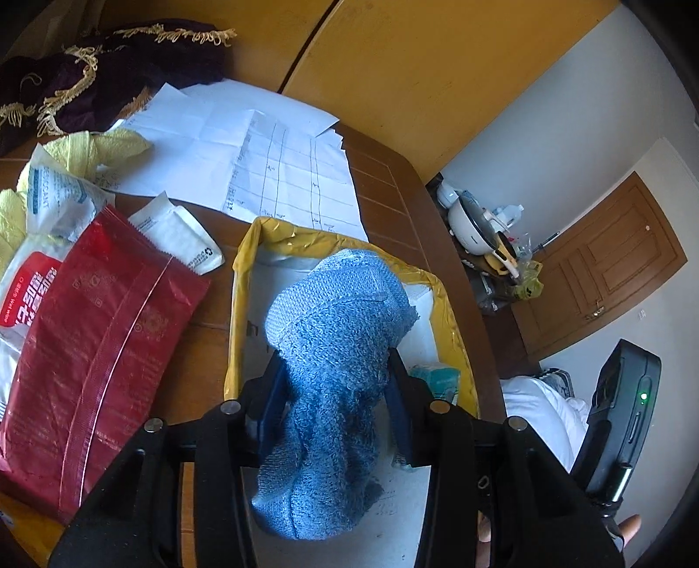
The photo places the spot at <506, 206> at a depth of 146.8 centimetres.
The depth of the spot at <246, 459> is 6.5 centimetres.
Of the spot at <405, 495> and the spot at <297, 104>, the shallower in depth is the spot at <405, 495>.
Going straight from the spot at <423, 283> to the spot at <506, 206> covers 169.9 centimetres.
